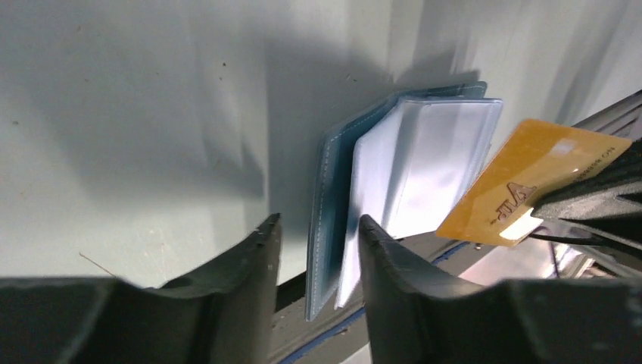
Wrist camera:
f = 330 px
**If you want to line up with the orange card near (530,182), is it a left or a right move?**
right

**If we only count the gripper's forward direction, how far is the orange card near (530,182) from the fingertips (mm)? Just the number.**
21

